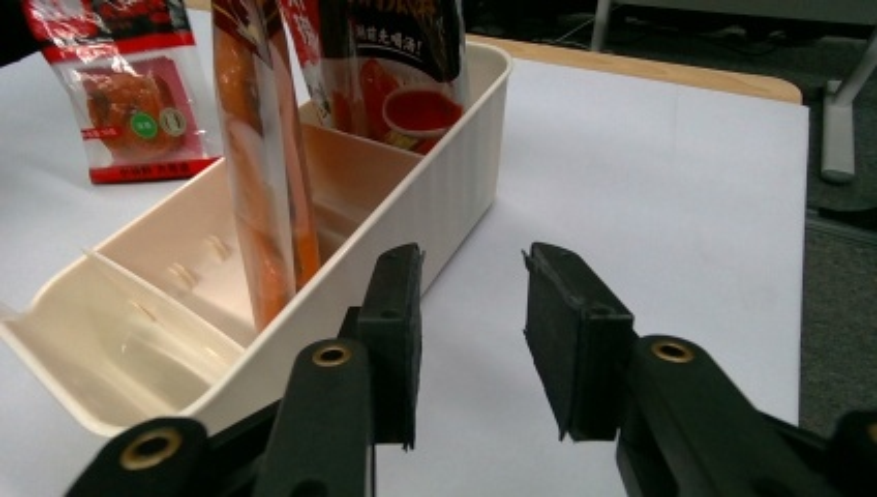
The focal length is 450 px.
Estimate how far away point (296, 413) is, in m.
0.056
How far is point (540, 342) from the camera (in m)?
0.093
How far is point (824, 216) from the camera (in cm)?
114.8
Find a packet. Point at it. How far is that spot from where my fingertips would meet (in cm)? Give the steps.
Where the fingertips would meet: at (473, 274), depth ≈ 11.2 cm
Packet: at (121, 54), depth ≈ 30.1 cm
Forward = object depth - fingertip depth = 30.1 - 11.2 = 18.9 cm
Right of the fingertips ≈ -22.2 cm
Down from the fingertips ≈ -13.7 cm
Total distance = √(forward² + right² + down²) = √(18.9² + (-22.2)² + (-13.7)²) = 32.2 cm
